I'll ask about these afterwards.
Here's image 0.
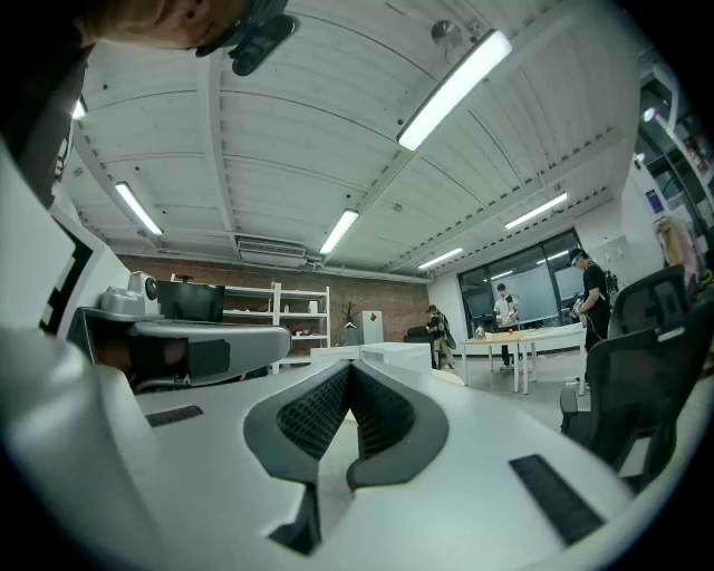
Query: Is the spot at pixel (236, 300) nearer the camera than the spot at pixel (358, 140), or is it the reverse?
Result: The spot at pixel (358, 140) is nearer the lens.
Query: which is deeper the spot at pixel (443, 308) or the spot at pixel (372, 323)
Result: The spot at pixel (443, 308) lies farther out.
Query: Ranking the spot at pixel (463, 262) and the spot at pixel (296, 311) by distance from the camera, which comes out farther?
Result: The spot at pixel (463, 262), by depth.
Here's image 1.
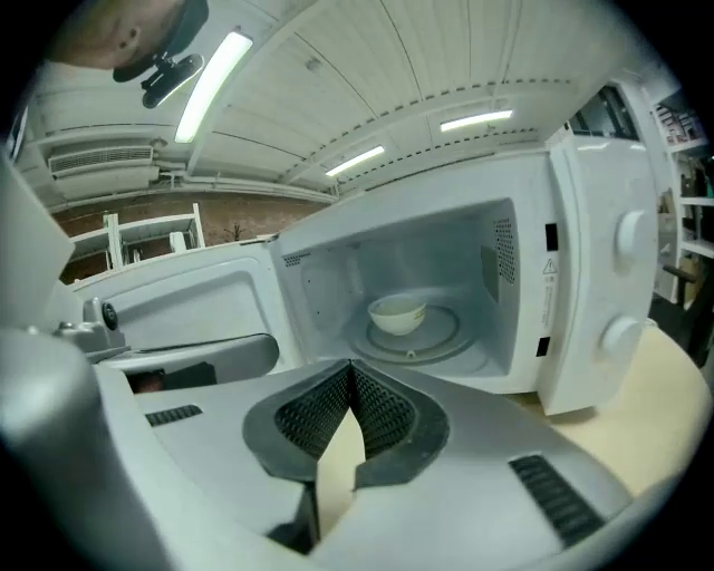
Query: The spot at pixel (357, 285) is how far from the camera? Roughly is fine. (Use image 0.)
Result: Roughly 15 ft.
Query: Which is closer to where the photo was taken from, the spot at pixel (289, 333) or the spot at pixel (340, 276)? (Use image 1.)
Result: The spot at pixel (289, 333) is closest.
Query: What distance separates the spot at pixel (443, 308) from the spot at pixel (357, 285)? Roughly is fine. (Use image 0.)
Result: I get 10 ft.
